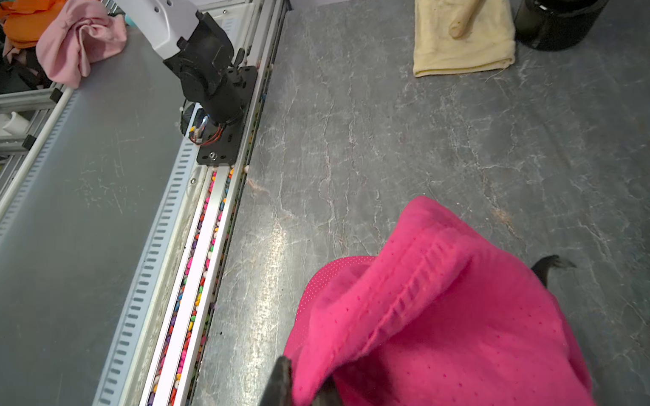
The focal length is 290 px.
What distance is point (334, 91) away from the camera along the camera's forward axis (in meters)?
0.480

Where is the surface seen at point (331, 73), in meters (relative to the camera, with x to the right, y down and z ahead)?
(0.008, -0.206, 0.499)

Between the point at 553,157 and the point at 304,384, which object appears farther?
the point at 553,157

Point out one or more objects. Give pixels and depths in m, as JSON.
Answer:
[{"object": "folded cream towel", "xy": [460, 47], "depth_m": 0.461}]

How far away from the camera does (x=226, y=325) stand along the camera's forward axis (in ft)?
1.153

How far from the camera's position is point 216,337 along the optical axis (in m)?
0.347

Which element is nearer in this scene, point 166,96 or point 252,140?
point 252,140

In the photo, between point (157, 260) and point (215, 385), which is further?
point (157, 260)

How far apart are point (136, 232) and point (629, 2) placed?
30.86 inches

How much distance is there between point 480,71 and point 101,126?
0.700m

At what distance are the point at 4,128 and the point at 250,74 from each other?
0.610 m

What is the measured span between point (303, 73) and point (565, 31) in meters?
0.361

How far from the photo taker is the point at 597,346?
0.953 feet

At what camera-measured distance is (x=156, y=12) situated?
0.321 meters

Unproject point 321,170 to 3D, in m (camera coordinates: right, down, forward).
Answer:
(-0.007, -0.044, 0.422)

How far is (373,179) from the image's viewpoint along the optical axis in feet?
1.316

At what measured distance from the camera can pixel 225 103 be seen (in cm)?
45.0

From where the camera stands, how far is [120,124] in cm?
55.0
